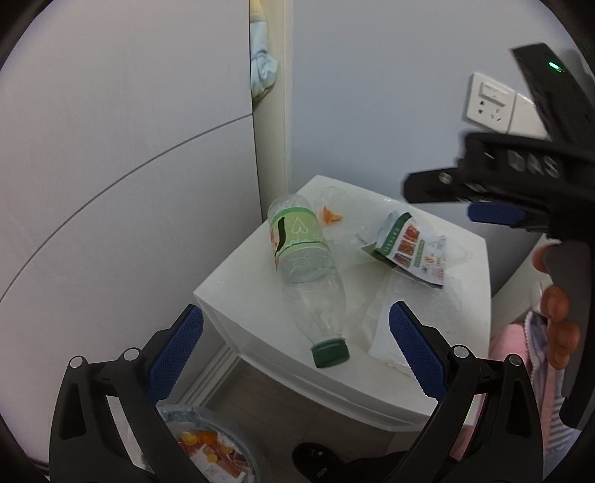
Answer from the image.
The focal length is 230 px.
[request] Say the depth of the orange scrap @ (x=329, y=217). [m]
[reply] 0.342 metres
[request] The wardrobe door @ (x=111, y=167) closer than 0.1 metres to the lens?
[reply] No
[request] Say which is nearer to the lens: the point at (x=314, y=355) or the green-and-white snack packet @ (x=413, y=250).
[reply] The point at (x=314, y=355)
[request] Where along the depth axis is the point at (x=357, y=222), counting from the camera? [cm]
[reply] 33.6 centimetres
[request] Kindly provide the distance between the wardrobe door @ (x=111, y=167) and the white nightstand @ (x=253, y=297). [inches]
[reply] 10.0 inches
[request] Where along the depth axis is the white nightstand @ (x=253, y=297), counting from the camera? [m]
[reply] 0.246 metres
